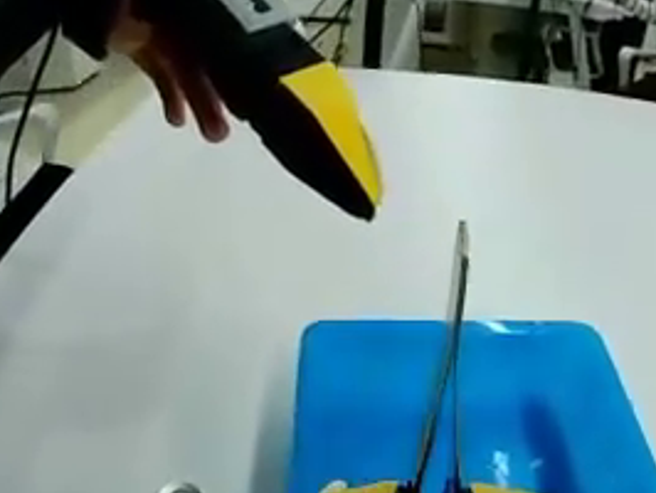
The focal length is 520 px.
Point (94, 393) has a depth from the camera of 24 centimeters.
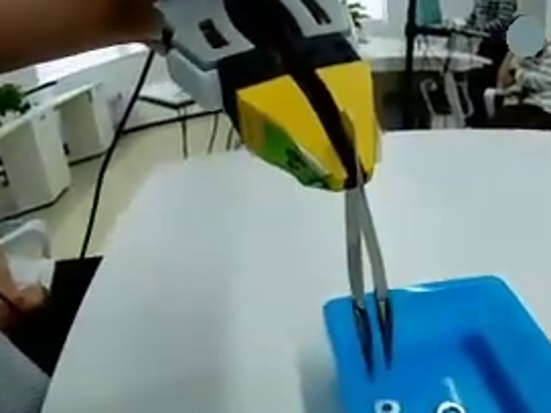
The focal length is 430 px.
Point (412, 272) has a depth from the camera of 36 centimeters.
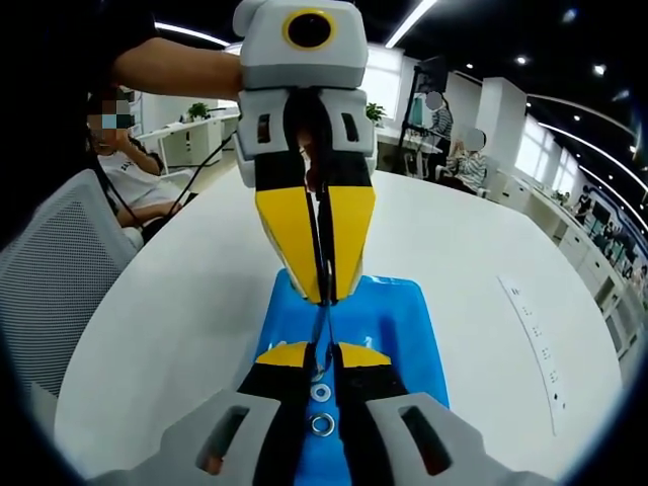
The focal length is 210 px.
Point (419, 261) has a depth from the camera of 29 centimeters.
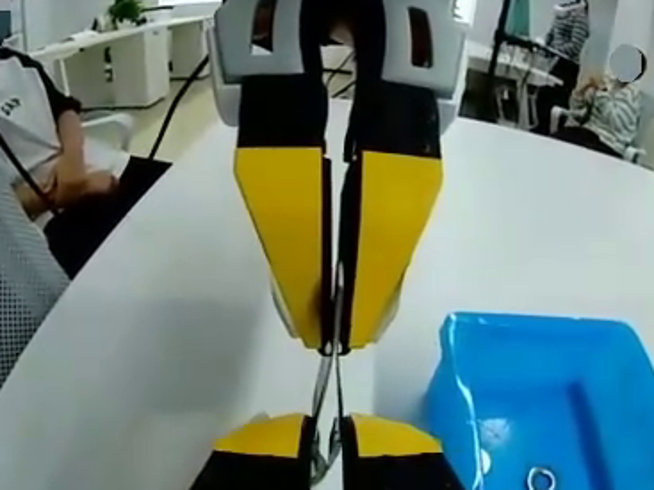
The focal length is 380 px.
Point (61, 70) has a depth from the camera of 197 centimeters.
